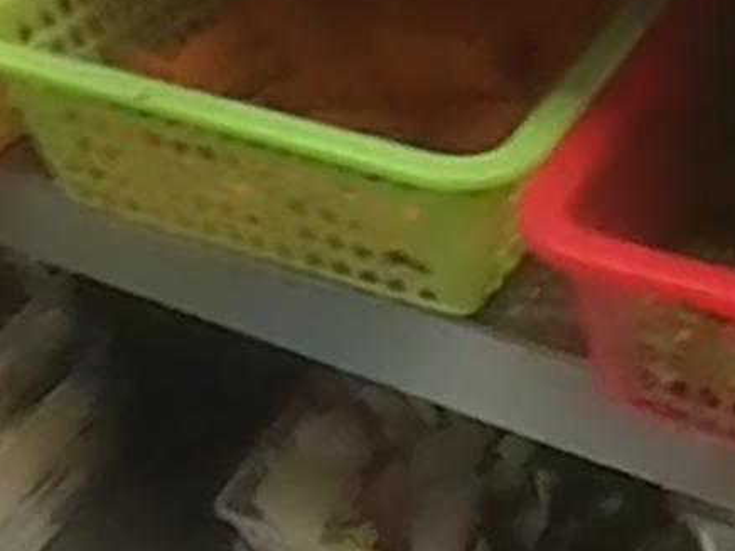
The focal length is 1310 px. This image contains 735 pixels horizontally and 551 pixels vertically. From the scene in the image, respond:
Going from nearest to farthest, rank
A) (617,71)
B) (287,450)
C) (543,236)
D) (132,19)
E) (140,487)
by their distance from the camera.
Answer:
(543,236)
(617,71)
(132,19)
(287,450)
(140,487)

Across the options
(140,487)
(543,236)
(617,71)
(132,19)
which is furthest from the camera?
(140,487)

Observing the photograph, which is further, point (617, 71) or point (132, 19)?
point (132, 19)

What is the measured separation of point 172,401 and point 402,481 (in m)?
0.20

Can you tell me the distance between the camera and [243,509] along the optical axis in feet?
2.20

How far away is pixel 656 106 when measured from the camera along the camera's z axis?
427mm

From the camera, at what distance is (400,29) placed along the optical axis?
49.7 centimetres

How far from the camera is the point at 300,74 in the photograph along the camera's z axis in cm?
48.2

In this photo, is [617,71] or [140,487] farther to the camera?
[140,487]

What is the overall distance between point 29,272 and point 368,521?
0.24m

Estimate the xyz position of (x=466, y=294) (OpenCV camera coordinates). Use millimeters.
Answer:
(30, 6, 401)

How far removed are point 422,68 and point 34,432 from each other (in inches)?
13.68

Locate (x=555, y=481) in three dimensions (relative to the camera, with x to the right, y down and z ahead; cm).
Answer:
(8.5, 9.3, 58.1)

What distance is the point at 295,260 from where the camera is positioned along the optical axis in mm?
423

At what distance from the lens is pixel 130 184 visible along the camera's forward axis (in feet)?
1.43

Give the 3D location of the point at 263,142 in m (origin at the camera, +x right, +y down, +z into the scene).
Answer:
(-0.029, -0.037, 0.376)

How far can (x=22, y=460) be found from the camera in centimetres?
72.3

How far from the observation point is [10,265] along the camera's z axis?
737 millimetres

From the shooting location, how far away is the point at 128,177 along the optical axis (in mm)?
432

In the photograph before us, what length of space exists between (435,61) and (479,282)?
4.80 inches

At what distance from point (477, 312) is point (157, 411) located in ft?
1.41

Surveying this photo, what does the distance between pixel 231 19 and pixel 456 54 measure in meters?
0.08

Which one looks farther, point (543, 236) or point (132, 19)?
point (132, 19)
